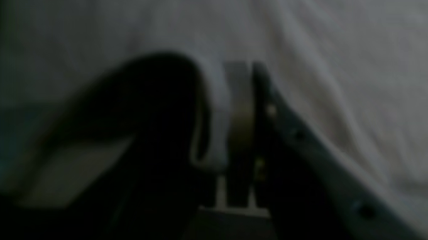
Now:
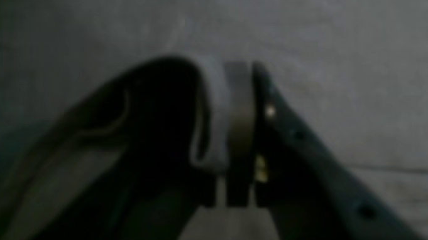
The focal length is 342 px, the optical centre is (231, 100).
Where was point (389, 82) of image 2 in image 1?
[393, 43]
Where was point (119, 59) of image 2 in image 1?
out of view
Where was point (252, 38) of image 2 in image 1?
out of view
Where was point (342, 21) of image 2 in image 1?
out of view
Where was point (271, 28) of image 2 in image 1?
out of view
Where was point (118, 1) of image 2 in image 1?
out of view
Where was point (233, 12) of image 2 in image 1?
out of view
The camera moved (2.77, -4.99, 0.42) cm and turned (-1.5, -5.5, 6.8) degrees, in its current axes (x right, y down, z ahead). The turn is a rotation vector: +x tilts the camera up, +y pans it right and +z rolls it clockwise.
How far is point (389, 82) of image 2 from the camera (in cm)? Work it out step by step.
Same point in image 1: (393, 43)
Lens distortion: small
Corrected for the turn = (393, 43) rotated by (1.5, 5.5, -6.8) degrees = (427, 9)
Parallax in y = 9 − 82 = -73 px
Pixels from centre = 9 − 100 = -91 px
Depth = (focal length × move down − pixels from centre × move ahead) / parallax = (342 × (-4.99) − (-91) × 0.42) / (-73) = (-1706.58 − (-38.22)) / (-73) = -1668.36 / (-73) = 22.9 cm
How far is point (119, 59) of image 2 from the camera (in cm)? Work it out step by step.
Same point in image 1: out of view, so can't triangulate
Estimated depth ≈ 16.5 cm
